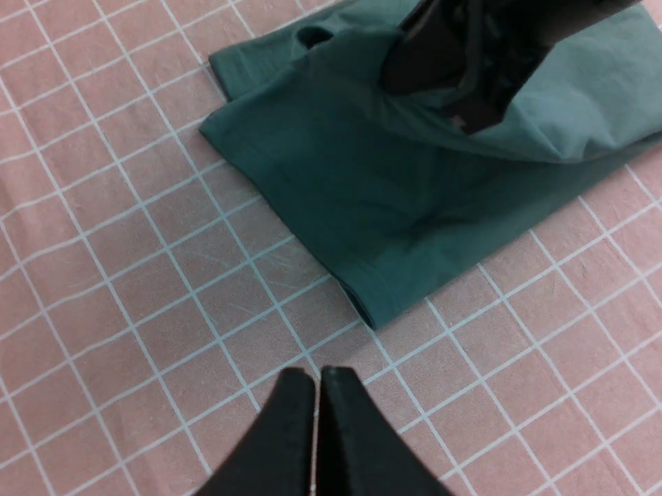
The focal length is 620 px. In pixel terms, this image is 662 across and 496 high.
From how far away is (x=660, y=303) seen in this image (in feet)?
1.519

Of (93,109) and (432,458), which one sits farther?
(93,109)

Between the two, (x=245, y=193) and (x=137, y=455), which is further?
(x=245, y=193)

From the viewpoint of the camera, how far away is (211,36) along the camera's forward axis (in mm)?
509

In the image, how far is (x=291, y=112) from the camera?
0.484 meters

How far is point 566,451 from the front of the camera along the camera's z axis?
1.404ft

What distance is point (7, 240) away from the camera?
44.4 cm

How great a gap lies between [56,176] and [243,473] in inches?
17.39

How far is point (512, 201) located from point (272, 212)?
177 mm

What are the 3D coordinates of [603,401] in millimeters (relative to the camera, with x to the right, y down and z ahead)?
(188, 106, 439)

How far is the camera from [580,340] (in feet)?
1.477

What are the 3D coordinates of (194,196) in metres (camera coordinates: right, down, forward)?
(-0.103, -0.039, 0.466)

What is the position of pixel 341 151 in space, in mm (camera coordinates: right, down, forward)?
(8, -74, 474)

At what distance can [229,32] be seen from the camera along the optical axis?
51.1 centimetres

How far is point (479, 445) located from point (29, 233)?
1.149 feet

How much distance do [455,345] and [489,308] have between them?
0.038 metres

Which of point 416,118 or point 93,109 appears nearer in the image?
point 416,118

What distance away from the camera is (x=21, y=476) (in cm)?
40.1

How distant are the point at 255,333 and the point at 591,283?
24.7 cm

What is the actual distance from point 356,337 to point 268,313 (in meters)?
0.065

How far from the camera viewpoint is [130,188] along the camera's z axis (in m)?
0.465
